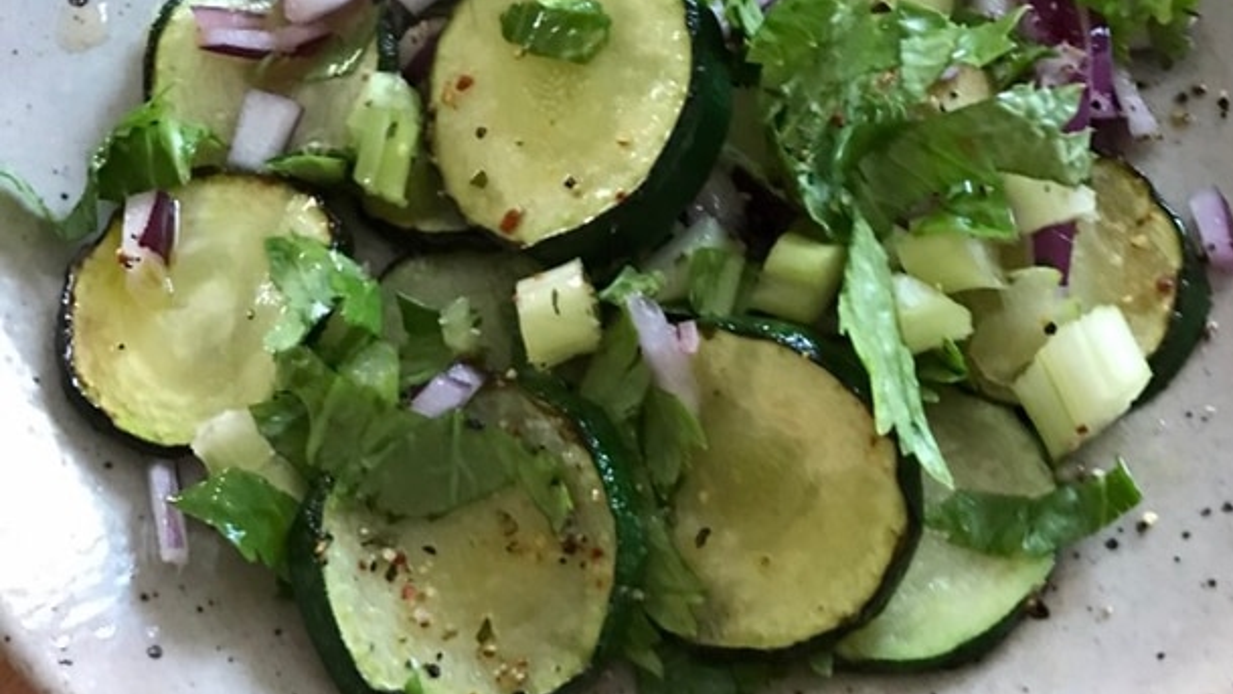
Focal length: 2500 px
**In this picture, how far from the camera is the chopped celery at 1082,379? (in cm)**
About 33.0 centimetres from the camera.

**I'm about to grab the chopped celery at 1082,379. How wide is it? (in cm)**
About 1.4 centimetres across.

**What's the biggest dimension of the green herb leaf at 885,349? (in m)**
About 0.035 metres.

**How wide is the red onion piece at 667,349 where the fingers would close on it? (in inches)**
That'd be about 0.3 inches.

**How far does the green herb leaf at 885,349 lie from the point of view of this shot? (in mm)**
I'd estimate 321 millimetres.

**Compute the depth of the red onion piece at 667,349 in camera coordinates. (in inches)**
The depth is 12.9 inches.

